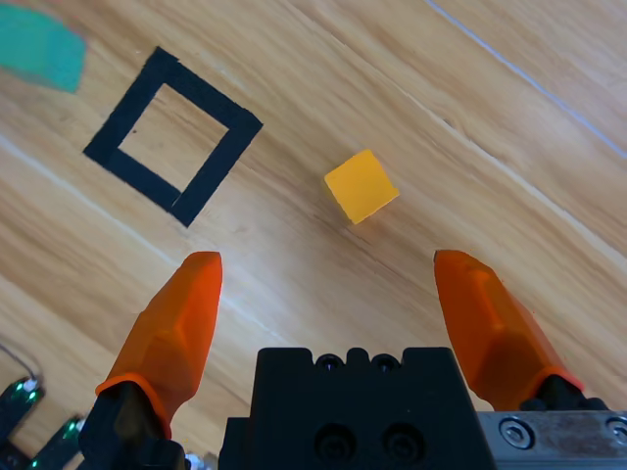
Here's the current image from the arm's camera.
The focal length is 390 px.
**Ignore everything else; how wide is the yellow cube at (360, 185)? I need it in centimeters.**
The yellow cube at (360, 185): about 3.9 cm.

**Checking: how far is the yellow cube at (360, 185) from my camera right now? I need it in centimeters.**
It's about 26.6 cm away.

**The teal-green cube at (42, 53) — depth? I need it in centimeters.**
Estimated at 25.6 cm.

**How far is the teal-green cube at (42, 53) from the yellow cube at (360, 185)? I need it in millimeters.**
Just about 233 mm.

